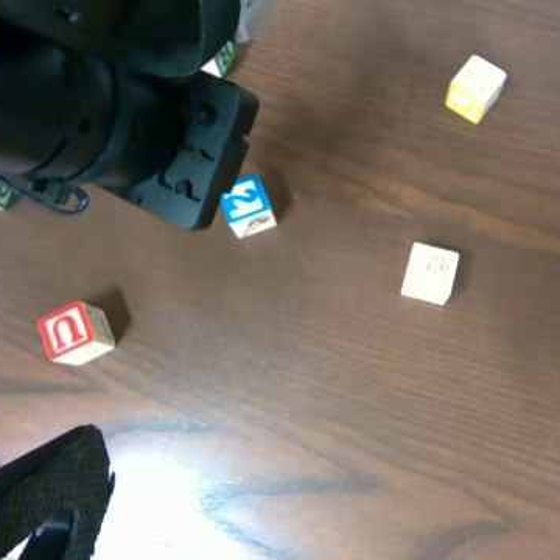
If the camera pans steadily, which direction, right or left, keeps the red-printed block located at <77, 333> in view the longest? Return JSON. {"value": "left"}
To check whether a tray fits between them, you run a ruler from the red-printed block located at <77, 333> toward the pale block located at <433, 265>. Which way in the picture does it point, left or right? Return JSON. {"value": "right"}
